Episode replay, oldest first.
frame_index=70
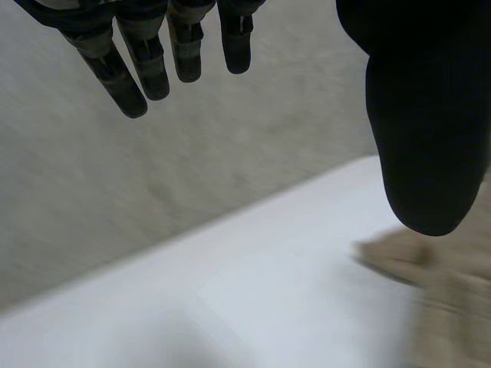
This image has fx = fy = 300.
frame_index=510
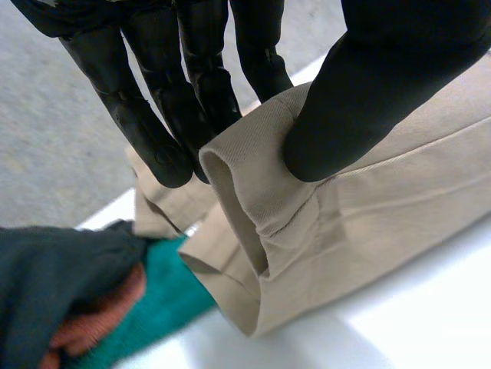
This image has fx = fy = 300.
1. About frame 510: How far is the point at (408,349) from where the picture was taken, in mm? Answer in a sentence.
Looking through the camera, the point at (408,349) is about 155 millimeters away.
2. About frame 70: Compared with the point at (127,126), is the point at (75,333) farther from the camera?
No
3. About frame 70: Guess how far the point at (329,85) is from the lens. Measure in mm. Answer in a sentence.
The camera sees the point at (329,85) at a depth of 791 millimeters.
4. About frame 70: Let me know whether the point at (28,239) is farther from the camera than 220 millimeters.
Yes
